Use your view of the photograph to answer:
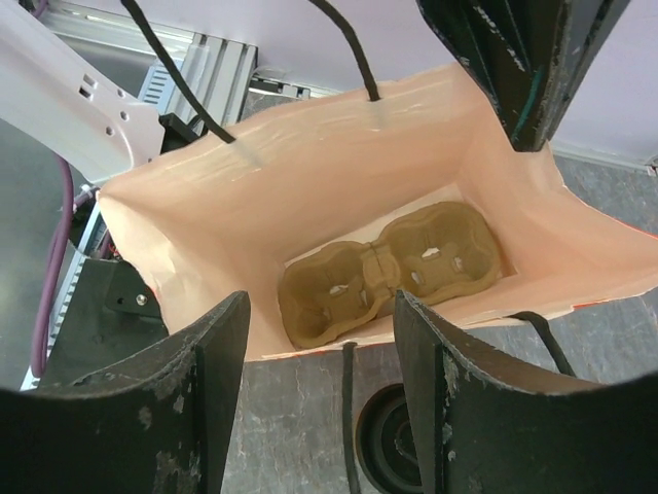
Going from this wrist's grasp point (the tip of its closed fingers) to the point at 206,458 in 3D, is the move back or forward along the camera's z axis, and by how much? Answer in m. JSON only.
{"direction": "back", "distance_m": 0.053}

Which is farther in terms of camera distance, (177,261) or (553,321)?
(553,321)

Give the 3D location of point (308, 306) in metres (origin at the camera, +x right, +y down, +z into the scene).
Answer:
(-0.018, 0.059, 0.408)

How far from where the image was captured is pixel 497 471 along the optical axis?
0.07 metres

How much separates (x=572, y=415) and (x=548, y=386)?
24 millimetres

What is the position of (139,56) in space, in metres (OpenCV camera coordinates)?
(-0.259, -0.264, 0.550)

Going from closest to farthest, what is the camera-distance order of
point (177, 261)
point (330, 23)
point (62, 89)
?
1. point (177, 261)
2. point (62, 89)
3. point (330, 23)

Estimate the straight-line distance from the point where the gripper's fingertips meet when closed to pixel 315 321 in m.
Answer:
0.26

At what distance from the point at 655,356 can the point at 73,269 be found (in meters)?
0.70

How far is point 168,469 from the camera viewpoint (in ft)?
0.24

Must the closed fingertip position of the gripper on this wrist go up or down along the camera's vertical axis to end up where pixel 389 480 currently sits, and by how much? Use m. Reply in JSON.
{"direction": "down", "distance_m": 0.155}

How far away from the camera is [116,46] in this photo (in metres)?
0.55

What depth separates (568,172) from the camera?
609mm

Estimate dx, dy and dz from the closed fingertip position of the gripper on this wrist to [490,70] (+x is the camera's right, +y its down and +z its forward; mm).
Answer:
(67, -91, 10)

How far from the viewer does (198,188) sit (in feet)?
0.75

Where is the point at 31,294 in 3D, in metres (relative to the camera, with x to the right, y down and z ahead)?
(-0.299, 0.048, 0.402)

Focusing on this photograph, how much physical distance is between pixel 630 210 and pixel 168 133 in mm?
651

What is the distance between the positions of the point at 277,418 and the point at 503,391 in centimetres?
37.3

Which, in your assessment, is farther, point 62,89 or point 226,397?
point 62,89

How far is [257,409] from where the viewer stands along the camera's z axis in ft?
1.30

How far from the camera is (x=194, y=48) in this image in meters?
0.57

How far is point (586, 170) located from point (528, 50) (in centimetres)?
58.7

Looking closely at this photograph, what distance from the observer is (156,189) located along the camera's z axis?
21.4cm

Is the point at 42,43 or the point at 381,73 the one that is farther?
the point at 381,73

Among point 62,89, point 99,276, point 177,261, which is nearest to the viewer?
point 177,261

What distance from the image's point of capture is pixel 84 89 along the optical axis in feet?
0.85

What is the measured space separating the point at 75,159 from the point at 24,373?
0.747 ft
